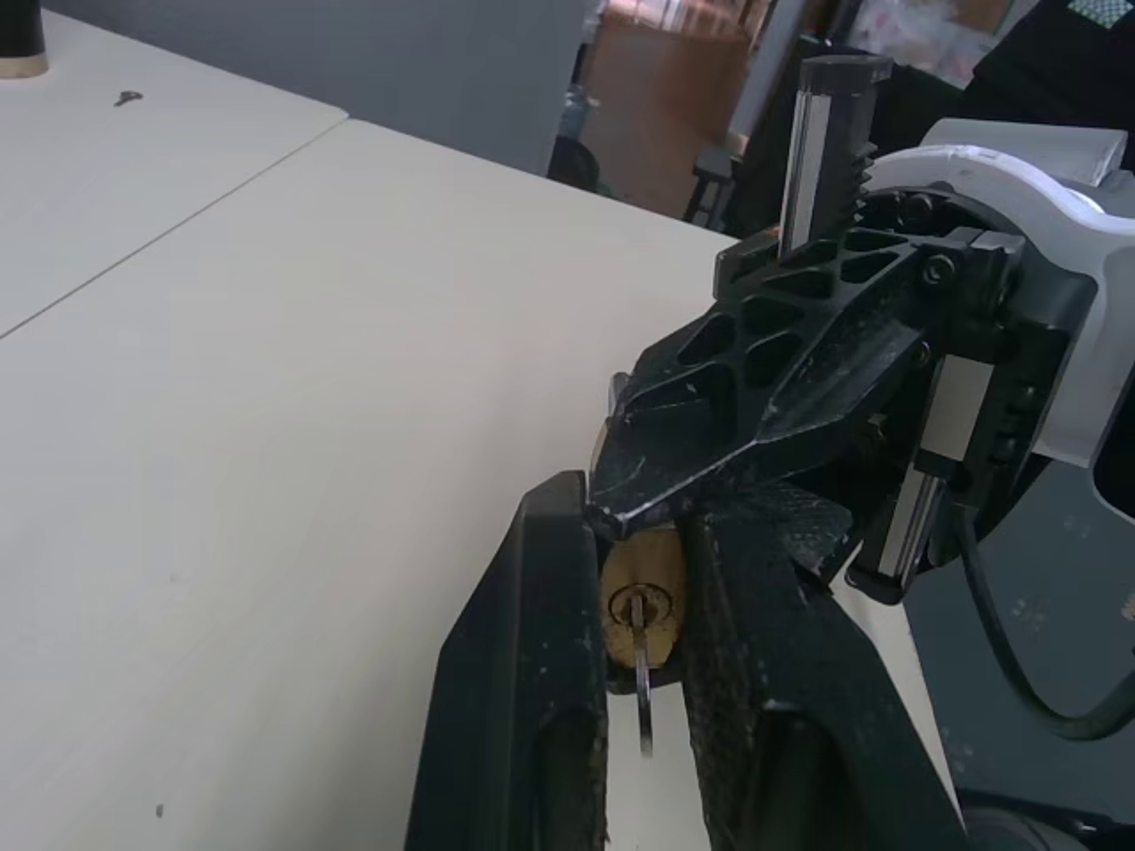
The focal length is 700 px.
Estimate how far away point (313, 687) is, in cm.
20.2
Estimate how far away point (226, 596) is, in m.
0.216
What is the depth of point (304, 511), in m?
0.250
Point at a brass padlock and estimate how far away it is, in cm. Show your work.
Position in the image: (642, 575)
Endpoints: (642, 530), (642, 669)
Apparent size = 669 - 530 = 139 px
Real size ~ 1.6 cm
Distance = focal length * real size / apparent size = 700 * 1.6 / 139 = 8.1 cm
